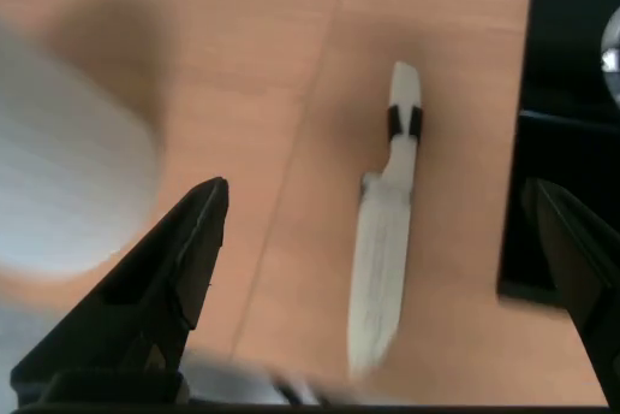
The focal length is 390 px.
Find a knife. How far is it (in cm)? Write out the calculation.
Pixel: (387, 187)
Opposite edges: (367, 371), (401, 63)
Size in the image = √((401 − 367)² + (371 − 63)²) = 310 px
True size ≈ 26.6 cm
Distance from the camera = focal length × true size ÷ size in the image = 390 × 26.6 ÷ 310 = 33.5 cm
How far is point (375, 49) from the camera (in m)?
0.389
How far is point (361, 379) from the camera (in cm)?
29.8
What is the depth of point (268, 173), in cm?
35.4
